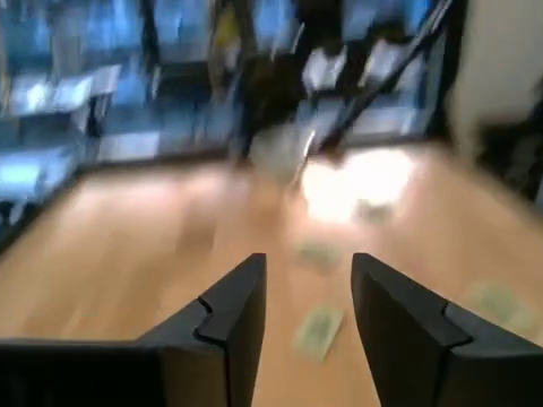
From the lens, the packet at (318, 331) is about 13.1in away.
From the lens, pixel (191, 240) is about 19.3in away.
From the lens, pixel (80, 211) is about 22.8in away.
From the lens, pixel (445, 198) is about 21.3in away.
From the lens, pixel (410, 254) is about 17.0in away.
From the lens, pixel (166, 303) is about 14.9in away.
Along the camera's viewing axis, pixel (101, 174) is 28.2in out.
